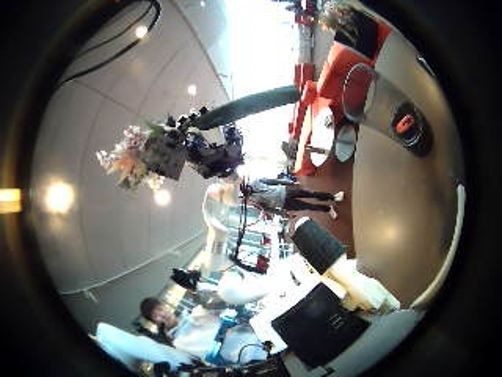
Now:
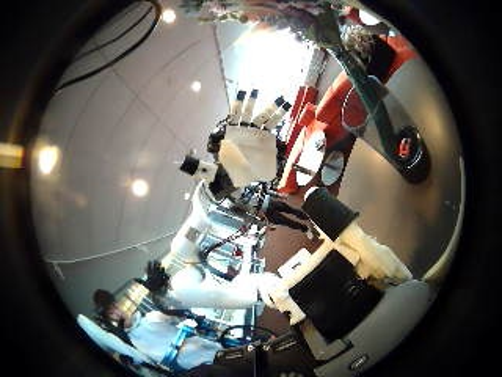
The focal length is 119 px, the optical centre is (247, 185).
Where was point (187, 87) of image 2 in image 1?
[184, 93]
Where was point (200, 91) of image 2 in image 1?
[197, 94]
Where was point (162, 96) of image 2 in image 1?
[162, 108]
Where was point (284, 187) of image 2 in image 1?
[300, 170]
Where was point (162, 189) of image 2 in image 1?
[183, 194]
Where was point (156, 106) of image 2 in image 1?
[159, 118]
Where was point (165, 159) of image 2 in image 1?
hidden
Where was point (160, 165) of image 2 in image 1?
hidden
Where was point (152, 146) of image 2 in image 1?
hidden
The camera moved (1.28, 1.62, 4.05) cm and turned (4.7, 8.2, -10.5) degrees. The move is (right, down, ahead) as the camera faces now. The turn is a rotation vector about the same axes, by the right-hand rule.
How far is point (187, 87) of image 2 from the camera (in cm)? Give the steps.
Match in image 1: (184, 93)
Lens distortion: too large to triangulate
Estimated depth ≈ 184.4 cm
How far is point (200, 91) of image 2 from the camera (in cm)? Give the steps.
Match in image 1: (197, 94)
Lens distortion: too large to triangulate
Estimated depth ≈ 227.6 cm
